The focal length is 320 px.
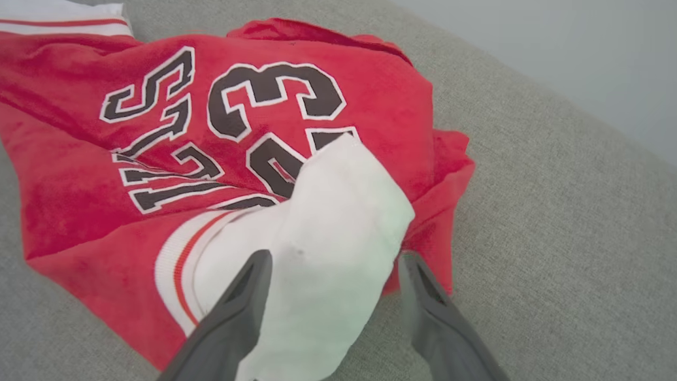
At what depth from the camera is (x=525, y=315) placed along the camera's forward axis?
18.3cm

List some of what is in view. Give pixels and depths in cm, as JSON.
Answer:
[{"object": "folded sleeve", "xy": [331, 256], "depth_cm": 12.6}]

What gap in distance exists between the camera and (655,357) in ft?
0.589

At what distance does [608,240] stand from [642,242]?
0.028 metres

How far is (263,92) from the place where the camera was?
0.186 m

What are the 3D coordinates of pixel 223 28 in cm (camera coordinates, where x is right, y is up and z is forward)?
(-9.2, 12.9, 27.2)

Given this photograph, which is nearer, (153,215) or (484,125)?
(153,215)

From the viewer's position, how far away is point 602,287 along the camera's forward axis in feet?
0.641

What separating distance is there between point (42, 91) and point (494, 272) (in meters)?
0.302

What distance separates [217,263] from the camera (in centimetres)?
12.4

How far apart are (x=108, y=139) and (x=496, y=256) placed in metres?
0.253

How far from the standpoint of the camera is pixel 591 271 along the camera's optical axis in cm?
20.0

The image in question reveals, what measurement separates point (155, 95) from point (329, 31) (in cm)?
12.0

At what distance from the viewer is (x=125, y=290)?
0.445 feet

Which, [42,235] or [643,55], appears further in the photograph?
[643,55]

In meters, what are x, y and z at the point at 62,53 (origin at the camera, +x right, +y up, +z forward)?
(-0.174, 0.086, 0.206)

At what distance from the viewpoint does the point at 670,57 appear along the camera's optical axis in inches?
13.85

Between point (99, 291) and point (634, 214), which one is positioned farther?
point (634, 214)
